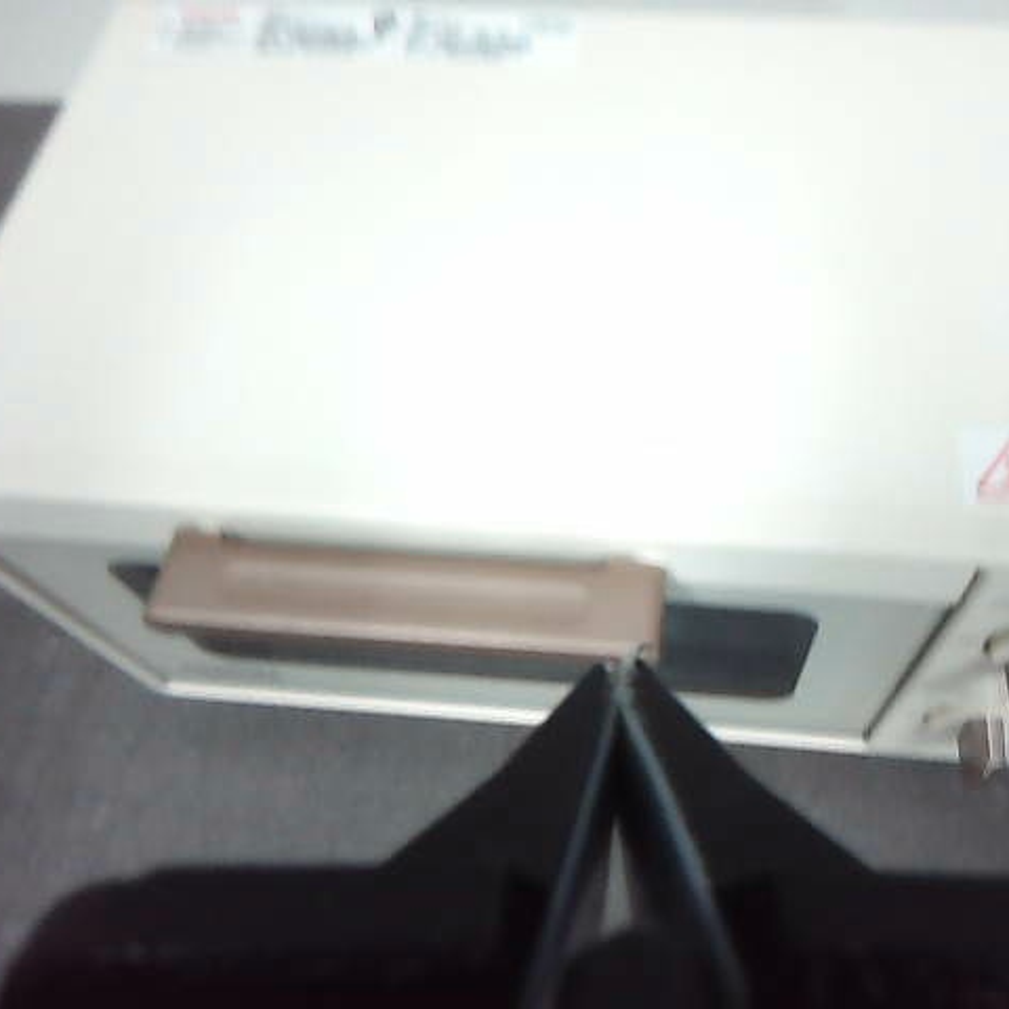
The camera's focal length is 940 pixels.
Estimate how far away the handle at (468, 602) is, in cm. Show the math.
Actual size ≈ 13.2 cm
Edges: (156, 580), (662, 616)
Size in pixels = √((662 − 156)² + (616 − 580)²) = 507 px
Depth = focal length × actual size / size in pixels = 940 × 13.2 / 507 = 24.5 cm
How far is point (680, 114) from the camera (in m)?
0.309
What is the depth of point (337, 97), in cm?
31.4
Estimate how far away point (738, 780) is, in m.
0.095
